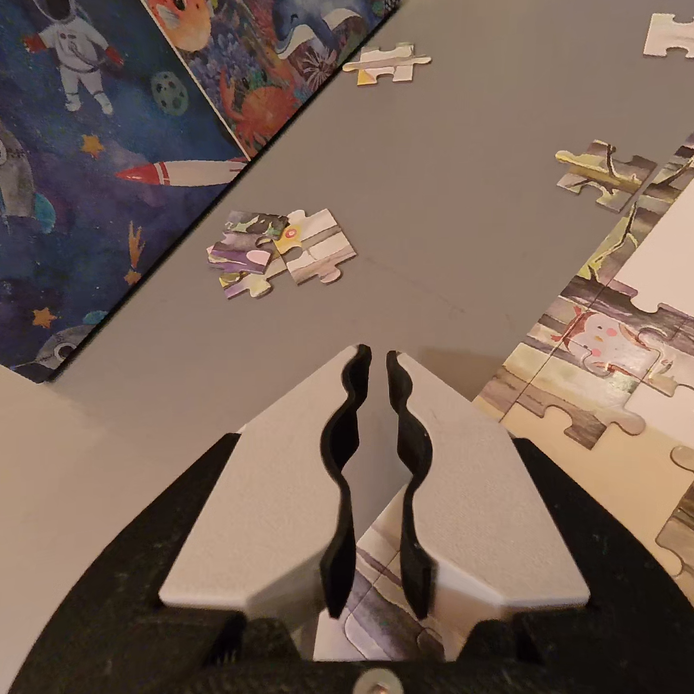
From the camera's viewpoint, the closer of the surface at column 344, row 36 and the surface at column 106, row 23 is the surface at column 106, row 23.
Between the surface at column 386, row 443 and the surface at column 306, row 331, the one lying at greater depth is the surface at column 306, row 331.
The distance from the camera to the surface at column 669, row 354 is 6.2 in.
